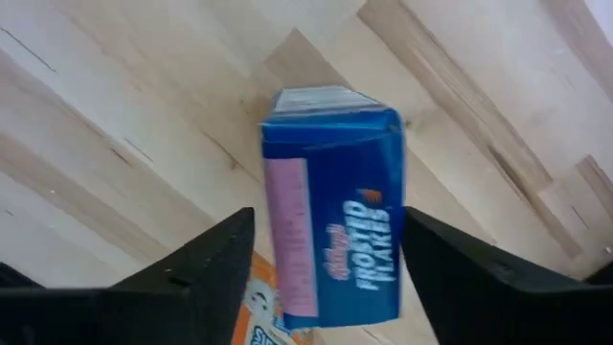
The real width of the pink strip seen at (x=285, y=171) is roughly 1.3 centimeters.
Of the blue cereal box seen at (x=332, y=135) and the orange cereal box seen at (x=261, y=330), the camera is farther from the orange cereal box.
